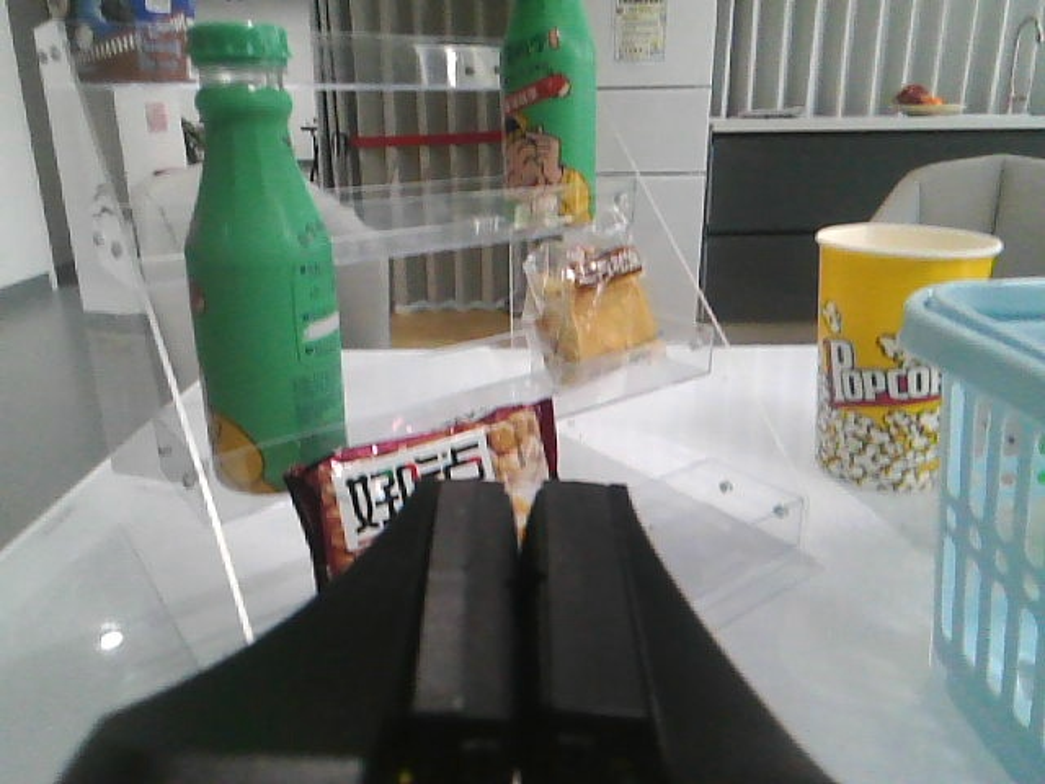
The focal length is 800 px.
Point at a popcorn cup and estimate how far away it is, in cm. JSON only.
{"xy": [876, 392], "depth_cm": 57.0}
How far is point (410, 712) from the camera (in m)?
0.071
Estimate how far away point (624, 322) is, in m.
0.512
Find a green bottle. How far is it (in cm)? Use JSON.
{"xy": [258, 260], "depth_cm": 34.6}
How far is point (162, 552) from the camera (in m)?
0.523
